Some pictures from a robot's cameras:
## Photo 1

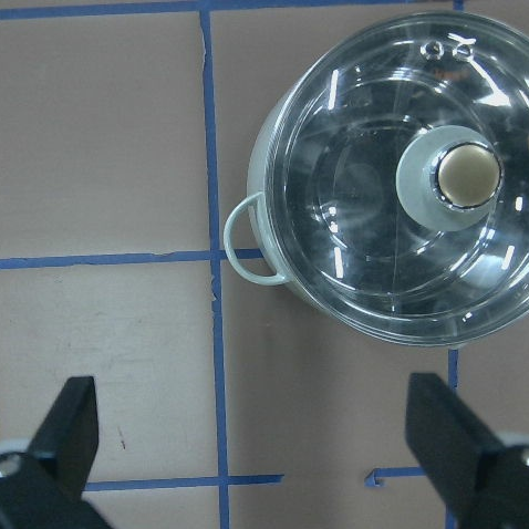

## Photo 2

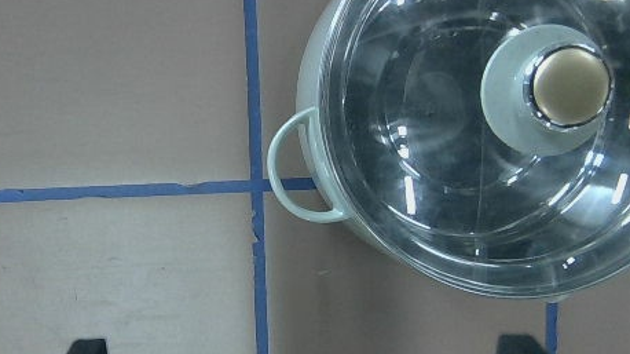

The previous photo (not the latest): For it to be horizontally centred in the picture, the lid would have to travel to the left.
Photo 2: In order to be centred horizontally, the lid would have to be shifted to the left.
